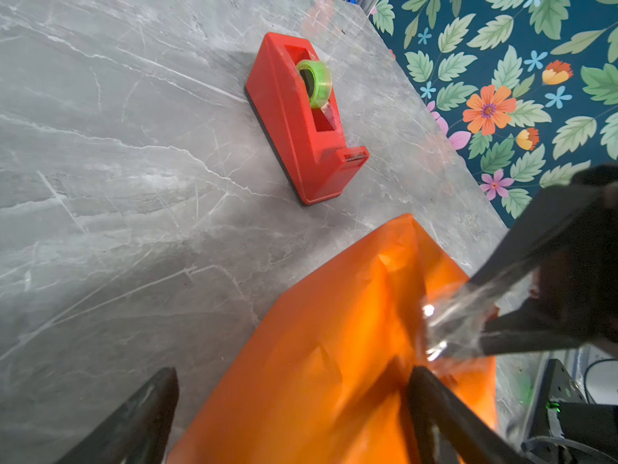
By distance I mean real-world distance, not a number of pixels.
the point at [501, 99] / the point at [134, 253] distance - 27.3 inches.
the point at [49, 372] / the point at [366, 297] distance - 6.9 inches.
the point at [523, 335] / the point at [159, 427] distance - 5.3 inches.
the point at [523, 335]-to-point at [133, 386] depth gap - 1.9 inches.
the point at [366, 297] depth estimate - 3.7 inches.
the point at [159, 427] vs the point at [134, 253] farther - The point at [134, 253].
